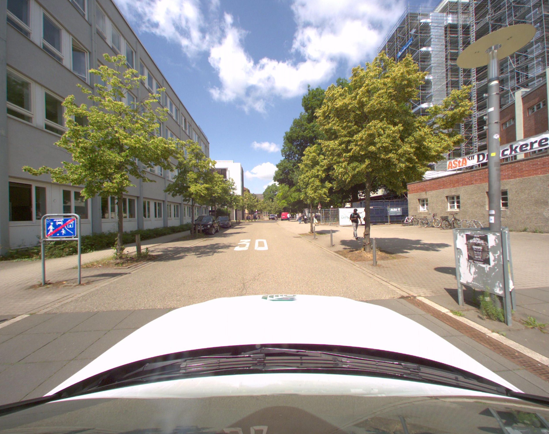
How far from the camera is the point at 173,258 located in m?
7.95

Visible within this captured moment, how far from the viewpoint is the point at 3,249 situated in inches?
308

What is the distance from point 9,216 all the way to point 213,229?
10785 mm

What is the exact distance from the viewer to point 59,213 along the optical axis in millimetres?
10447

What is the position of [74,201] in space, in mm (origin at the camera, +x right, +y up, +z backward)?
(-10617, 794, -11392)

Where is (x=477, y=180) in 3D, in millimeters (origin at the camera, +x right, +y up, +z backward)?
(13780, 2439, -14299)

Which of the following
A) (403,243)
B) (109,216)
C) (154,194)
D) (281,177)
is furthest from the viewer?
(281,177)

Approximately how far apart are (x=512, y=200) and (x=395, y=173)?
1161 centimetres

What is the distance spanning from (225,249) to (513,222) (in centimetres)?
1643

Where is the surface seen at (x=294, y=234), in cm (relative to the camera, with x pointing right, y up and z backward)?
(155, -132, -1638)

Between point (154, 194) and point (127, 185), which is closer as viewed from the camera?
point (127, 185)

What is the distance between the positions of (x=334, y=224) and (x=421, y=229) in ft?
41.2

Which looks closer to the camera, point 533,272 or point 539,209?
point 533,272

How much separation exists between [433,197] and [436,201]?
40cm

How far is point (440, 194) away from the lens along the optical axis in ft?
56.5

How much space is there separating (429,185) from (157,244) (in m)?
21.2

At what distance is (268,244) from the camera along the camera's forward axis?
10.8 metres

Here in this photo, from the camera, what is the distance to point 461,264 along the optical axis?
3425 mm

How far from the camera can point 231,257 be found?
754 cm

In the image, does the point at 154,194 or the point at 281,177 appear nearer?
the point at 154,194

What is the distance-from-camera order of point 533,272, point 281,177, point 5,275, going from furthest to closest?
point 281,177 > point 5,275 > point 533,272

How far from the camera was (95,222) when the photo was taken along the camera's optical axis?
40.9ft

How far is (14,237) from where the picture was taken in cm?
855
